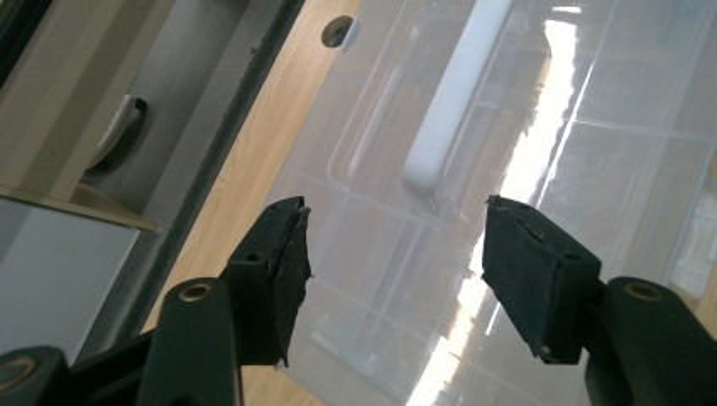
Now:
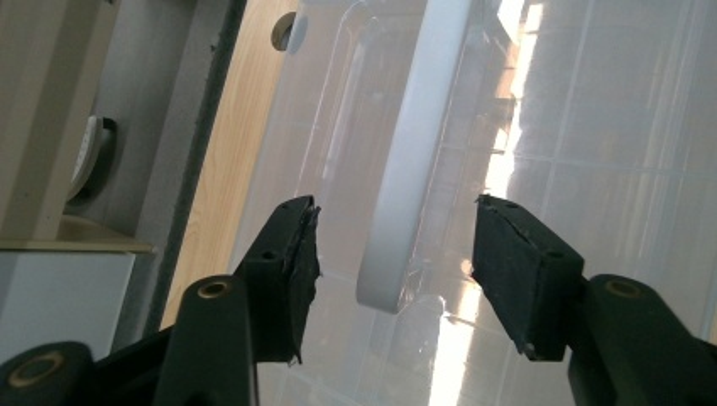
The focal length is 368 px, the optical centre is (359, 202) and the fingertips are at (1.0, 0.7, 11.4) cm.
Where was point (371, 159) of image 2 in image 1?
[397, 153]
